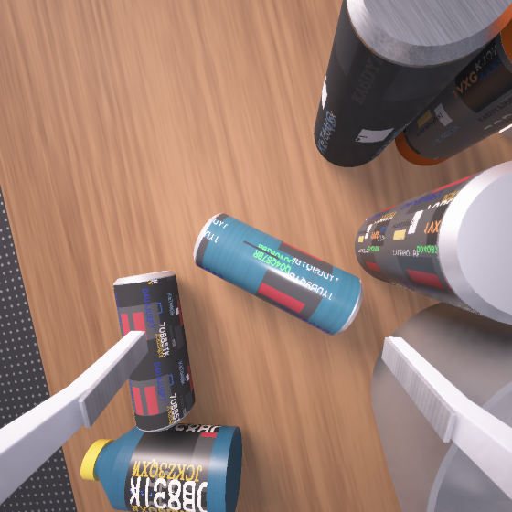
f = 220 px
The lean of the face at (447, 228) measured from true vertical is 45 deg.
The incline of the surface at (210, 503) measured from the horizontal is 6 deg.
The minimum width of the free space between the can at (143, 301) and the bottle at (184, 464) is 1.4 centimetres.
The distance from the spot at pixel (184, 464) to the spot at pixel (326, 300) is 18.0 centimetres.
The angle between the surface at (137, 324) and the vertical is 81 deg.
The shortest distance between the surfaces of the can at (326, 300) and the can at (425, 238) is 1.2 centimetres.
